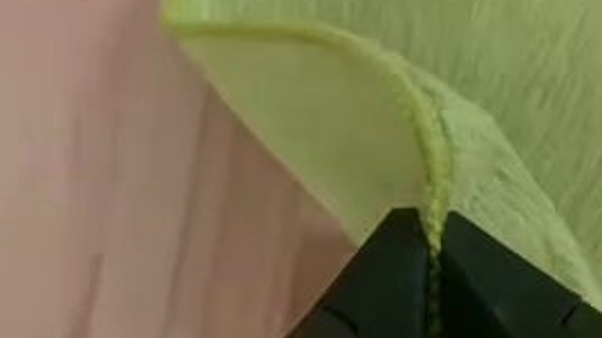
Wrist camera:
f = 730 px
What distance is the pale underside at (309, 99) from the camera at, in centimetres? Around 14.8cm.
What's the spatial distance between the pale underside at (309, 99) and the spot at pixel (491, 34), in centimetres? Around 4.1cm.
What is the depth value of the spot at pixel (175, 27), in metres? Around 0.165m.
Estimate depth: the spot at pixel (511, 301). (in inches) Around 3.0in.
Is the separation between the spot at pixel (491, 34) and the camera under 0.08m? No.
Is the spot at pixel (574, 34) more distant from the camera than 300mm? No.
